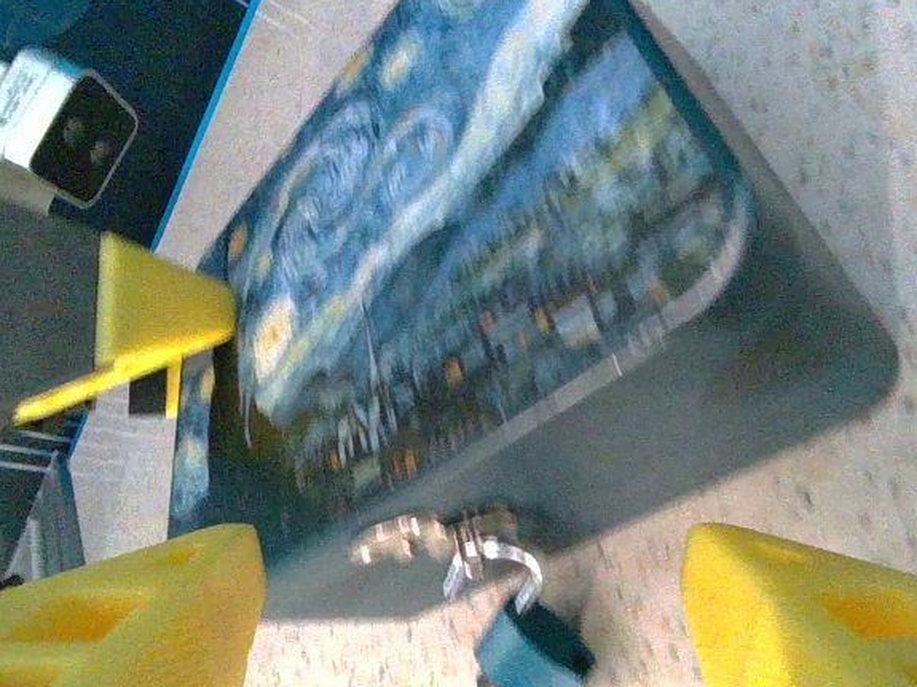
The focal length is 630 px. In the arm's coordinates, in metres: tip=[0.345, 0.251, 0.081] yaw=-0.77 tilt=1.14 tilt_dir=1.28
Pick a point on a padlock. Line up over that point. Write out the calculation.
Padlock: at (535, 654)
Spot straight below the gripper: (471, 555)
Gap right in the picture: about -0.032 m (as if seen from straight overhead; perspective puts the point's pixel right of the landing spot)
Gap up in the picture: about -0.014 m
Picture right, in the arm's axes = (cos(yaw), sin(yaw)) = (cos(-0.77), sin(-0.77)) = (0.718, -0.696)
Picture up, in the arm's axes = (-sin(yaw), cos(yaw)) = (0.696, 0.718)
Move = gap right * picture right + gap up * picture up = -0.032 * (0.718, -0.696) + (-0.014) * (0.696, 0.718) = (-0.033, 0.012) m
Target = tip + move = (0.345, 0.251) + (-0.033, 0.012) = (0.312, 0.263) m
Length of the move = sqrt((-0.033)^2 + 0.012^2) = 0.035 m
Lined up before the move (within 0.02 m)? 0.035 >= 0.02, so no
